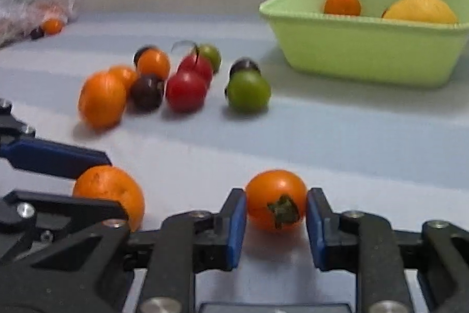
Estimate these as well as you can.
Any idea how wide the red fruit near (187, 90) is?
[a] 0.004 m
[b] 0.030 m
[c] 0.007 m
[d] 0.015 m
[b]
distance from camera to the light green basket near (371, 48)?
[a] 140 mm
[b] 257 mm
[b]
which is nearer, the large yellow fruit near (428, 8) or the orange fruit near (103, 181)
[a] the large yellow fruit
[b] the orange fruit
[b]
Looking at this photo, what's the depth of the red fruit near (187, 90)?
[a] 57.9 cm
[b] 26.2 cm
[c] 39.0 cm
[b]
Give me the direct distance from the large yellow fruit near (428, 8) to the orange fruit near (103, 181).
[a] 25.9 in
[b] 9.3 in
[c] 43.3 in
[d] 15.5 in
[b]
